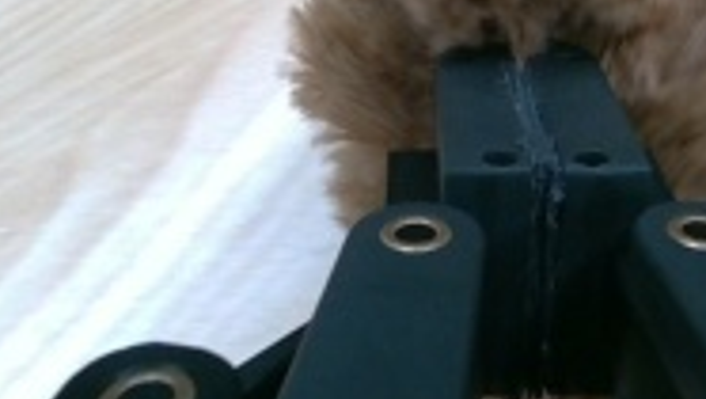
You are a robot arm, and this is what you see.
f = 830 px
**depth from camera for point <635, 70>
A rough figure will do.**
Looks like 0.11 metres.

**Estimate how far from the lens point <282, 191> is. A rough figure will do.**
It's 0.21 metres away.

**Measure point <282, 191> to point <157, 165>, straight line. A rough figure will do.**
Roughly 0.03 metres.

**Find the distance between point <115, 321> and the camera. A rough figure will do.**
0.19 metres, roughly.

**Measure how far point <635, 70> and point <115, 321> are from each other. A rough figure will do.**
Somewhere around 0.13 metres.

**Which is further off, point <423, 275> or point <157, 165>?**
Farther: point <157, 165>

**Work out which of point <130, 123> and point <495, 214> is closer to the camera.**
Point <495, 214>, I think.

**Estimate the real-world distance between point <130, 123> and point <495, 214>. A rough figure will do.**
Best guess: 0.16 metres.

